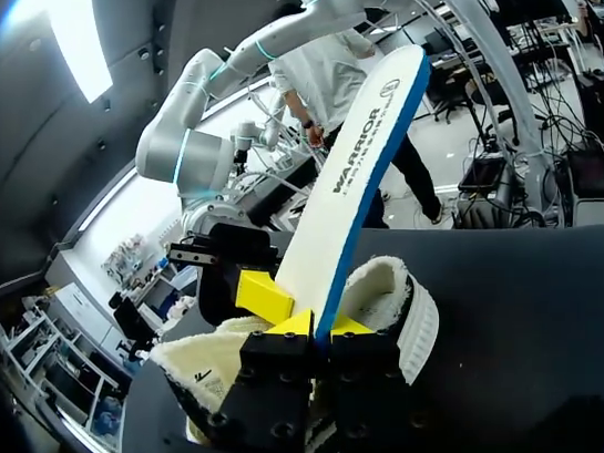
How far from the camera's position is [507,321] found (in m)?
0.098

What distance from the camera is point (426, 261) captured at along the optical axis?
19.3 cm

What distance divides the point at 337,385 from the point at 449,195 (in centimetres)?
175.5

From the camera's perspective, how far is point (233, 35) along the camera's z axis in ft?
9.977

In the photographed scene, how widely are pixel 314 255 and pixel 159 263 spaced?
184.99 inches

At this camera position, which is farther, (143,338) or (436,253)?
(143,338)

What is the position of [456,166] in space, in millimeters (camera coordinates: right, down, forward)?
(1308, -522, 1648)

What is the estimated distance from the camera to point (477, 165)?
0.858 m

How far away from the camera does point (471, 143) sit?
173.2 centimetres

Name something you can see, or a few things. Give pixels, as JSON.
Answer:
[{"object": "insole", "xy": [352, 178]}]

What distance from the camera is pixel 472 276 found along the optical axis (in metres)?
0.145

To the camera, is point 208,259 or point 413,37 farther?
point 413,37

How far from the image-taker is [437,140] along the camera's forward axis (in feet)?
7.521

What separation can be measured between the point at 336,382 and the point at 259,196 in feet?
4.168

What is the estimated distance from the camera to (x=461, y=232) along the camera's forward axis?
0.186m

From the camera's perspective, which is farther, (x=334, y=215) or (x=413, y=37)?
(x=413, y=37)

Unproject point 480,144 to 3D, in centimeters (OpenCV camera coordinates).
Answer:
(91.7, -43.5, 90.4)

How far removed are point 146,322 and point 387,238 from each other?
11.618ft
